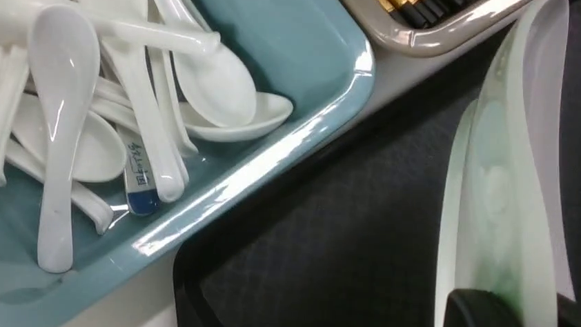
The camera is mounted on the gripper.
**Where along the depth axis is the spot at (356,296), counting from the camera? Roughly is fine. Spell it out.**
thirty-eight centimetres

**What distance is there between the spot at (461,30) and the spot at (370,27)? Roughly is fine. Spell it out.**
five centimetres

**Estimate the camera's range to the spot at (214,3). Roughly is fine. Spell it out.**
thirty-eight centimetres

**Tell me the distance from the viewpoint to the spot at (290,289). Roughly is fine. Spell it out.**
thirty-eight centimetres

